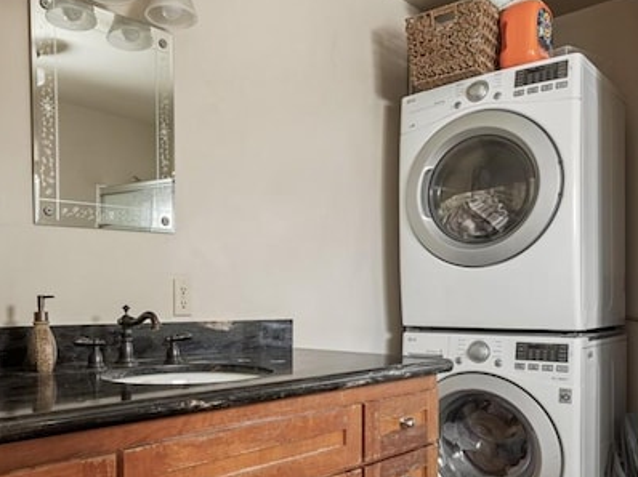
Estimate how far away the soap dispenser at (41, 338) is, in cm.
146.9
